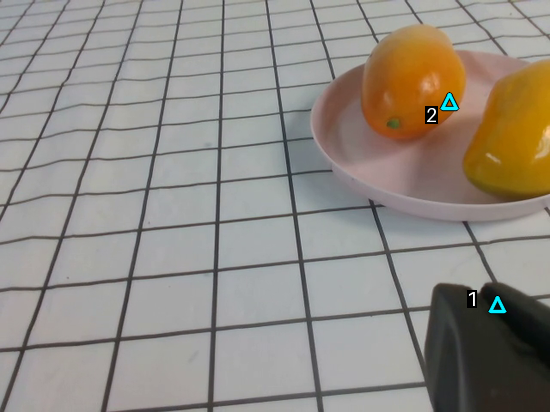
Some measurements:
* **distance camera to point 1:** 99 mm
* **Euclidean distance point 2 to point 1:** 251 mm
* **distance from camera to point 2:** 325 mm
